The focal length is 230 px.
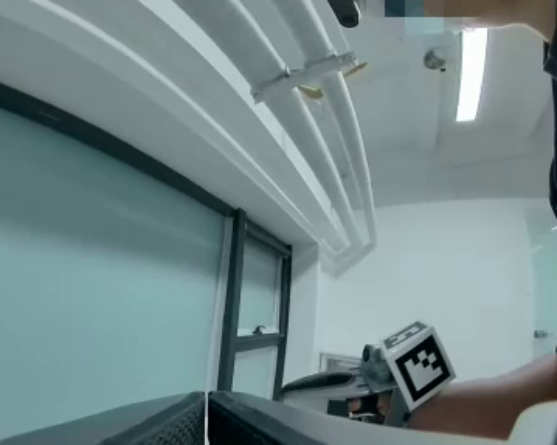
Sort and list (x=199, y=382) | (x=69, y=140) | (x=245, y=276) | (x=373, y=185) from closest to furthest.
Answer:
(x=69, y=140) → (x=199, y=382) → (x=245, y=276) → (x=373, y=185)

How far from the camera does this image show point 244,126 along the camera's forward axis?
1.216 meters

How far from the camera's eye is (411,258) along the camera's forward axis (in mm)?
2956

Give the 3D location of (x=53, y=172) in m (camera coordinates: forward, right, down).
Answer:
(0.632, -0.810, -0.243)

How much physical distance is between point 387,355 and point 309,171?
69.42 inches

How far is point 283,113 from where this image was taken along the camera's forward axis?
1145 millimetres

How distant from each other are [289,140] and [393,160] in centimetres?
255.5

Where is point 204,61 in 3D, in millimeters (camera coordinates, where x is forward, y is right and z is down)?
(863, -253, -665)

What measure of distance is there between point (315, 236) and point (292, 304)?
692 mm

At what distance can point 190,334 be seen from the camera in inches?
44.77

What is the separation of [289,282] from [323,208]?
0.783 meters

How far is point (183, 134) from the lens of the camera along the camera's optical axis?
2.998 feet

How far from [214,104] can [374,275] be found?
2.793 metres

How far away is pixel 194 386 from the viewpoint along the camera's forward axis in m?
1.094

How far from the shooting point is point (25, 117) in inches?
21.27

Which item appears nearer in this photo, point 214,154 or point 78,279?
point 78,279

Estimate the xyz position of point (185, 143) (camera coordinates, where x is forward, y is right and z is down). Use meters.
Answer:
(0.969, -0.383, -0.359)

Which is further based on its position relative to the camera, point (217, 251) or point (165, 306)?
point (217, 251)

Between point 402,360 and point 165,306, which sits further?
point 165,306

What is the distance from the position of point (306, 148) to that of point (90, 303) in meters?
1.343

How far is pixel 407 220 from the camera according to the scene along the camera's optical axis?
3140mm

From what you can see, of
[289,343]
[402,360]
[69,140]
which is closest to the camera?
[402,360]

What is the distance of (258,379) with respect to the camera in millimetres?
1742
